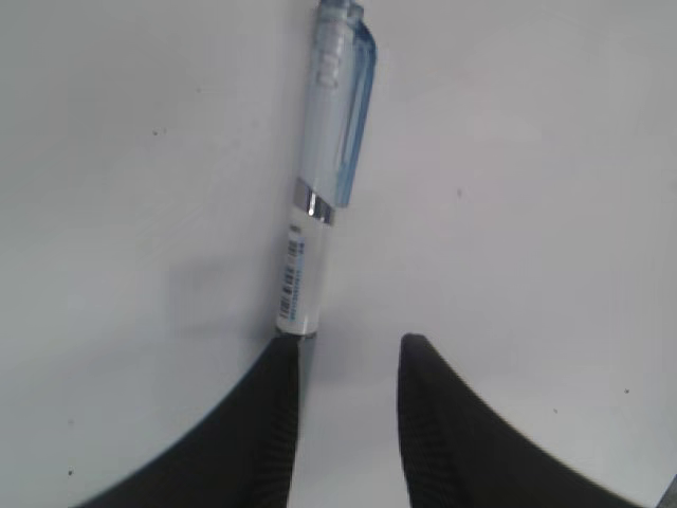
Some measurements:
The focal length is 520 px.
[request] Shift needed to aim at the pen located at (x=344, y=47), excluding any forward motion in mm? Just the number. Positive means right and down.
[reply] (-1, -70)
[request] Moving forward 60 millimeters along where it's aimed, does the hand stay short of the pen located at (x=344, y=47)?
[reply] No
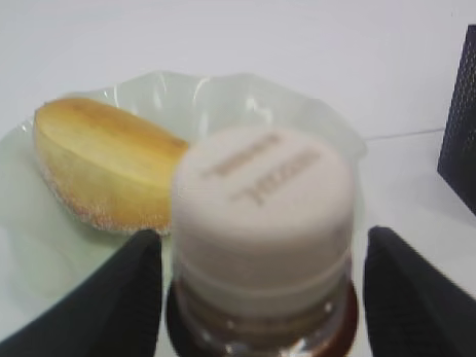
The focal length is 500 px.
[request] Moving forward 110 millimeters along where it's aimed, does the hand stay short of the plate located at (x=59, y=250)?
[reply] Yes
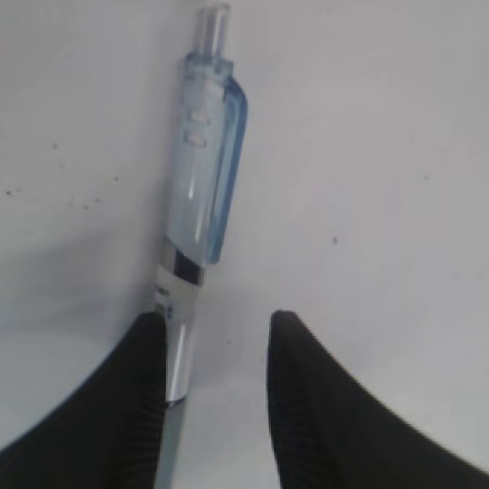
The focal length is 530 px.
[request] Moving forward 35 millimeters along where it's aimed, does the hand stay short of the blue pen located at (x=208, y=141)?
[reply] No
